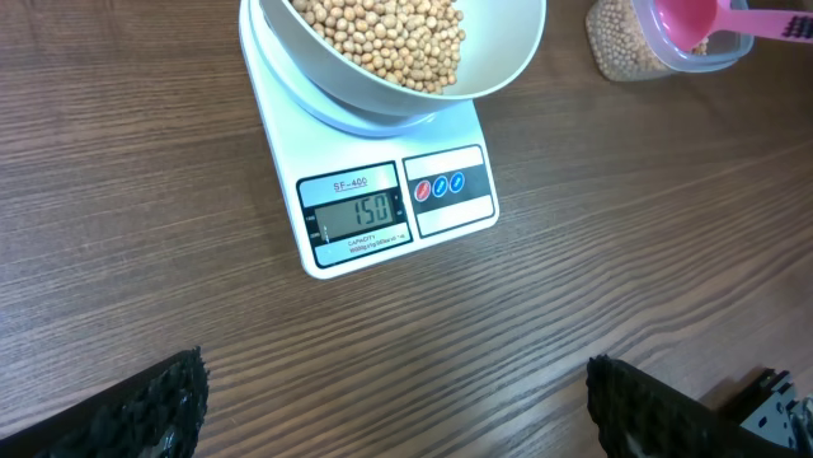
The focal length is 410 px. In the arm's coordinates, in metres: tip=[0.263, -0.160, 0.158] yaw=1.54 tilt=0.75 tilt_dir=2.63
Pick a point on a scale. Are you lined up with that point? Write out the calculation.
Scale: pixel (388, 180)
Spot straight below the gripper: (292, 333)
Error right in the image ≈ 0.052 m
Error up in the image ≈ 0.099 m
Image right, in the arm's axes = (cos(yaw), sin(yaw)) = (cos(1.54), sin(1.54)) = (0.031, 1.000)
Image up, in the arm's axes = (-sin(yaw), cos(yaw)) = (-1.000, 0.031)
Move = error right × image right + error up × image up = 0.052 × (0.031, 1.000) + 0.099 × (-1.000, 0.031) = (-0.097, 0.055) m
Target = tip + move = (0.263, -0.160) + (-0.097, 0.055) = (0.166, -0.105) m
Length of the move = √((-0.097)² + 0.055²) = 0.112 m
Lined up (within 0.02 m)? 0.112 ≥ 0.02, so no
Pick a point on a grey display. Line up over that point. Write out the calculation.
Grey display: pixel (362, 214)
Spot straight below the gripper: (292, 333)
Error right in the image ≈ 0.036 m
Error up in the image ≈ 0.074 m
Image right, in the arm's axes = (cos(yaw), sin(yaw)) = (cos(1.54), sin(1.54)) = (0.031, 1.000)
Image up, in the arm's axes = (-sin(yaw), cos(yaw)) = (-1.000, 0.031)
Move = error right × image right + error up × image up = 0.036 × (0.031, 1.000) + 0.074 × (-1.000, 0.031) = (-0.073, 0.038) m
Target = tip + move = (0.263, -0.160) + (-0.073, 0.038) = (0.190, -0.122) m
Length of the move = √((-0.073)² + 0.038²) = 0.082 m
Lined up to begin with (within 0.02 m)? 0.082 ≥ 0.02, so no
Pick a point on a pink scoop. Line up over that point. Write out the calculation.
Pink scoop: pixel (778, 26)
Spot straight below the gripper: (292, 333)
Error right in the image ≈ 0.349 m
Error up in the image ≈ 0.242 m
Image right, in the arm's axes = (cos(yaw), sin(yaw)) = (cos(1.54), sin(1.54)) = (0.031, 1.000)
Image up, in the arm's axes = (-sin(yaw), cos(yaw)) = (-1.000, 0.031)
Move = error right × image right + error up × image up = 0.349 × (0.031, 1.000) + 0.242 × (-1.000, 0.031) = (-0.231, 0.357) m
Target = tip + move = (0.263, -0.160) + (-0.231, 0.357) = (0.032, 0.197) m
Length of the move = √((-0.231)² + 0.357²) = 0.425 m
Lined up to begin with (within 0.02 m)? 0.425 ≥ 0.02, so no
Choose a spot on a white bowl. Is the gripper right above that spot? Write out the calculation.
White bowl: pixel (503, 23)
Spot straight below the gripper: (292, 333)
Error right in the image ≈ 0.106 m
Error up in the image ≈ 0.192 m
Image right, in the arm's axes = (cos(yaw), sin(yaw)) = (cos(1.54), sin(1.54)) = (0.031, 1.000)
Image up, in the arm's axes = (-sin(yaw), cos(yaw)) = (-1.000, 0.031)
Move = error right × image right + error up × image up = 0.106 × (0.031, 1.000) + 0.192 × (-1.000, 0.031) = (-0.189, 0.112) m
Target = tip + move = (0.263, -0.160) + (-0.189, 0.112) = (0.074, -0.048) m
Length of the move = √((-0.189)² + 0.112²) = 0.220 m
Lined up (within 0.02 m)? 0.220 ≥ 0.02, so no
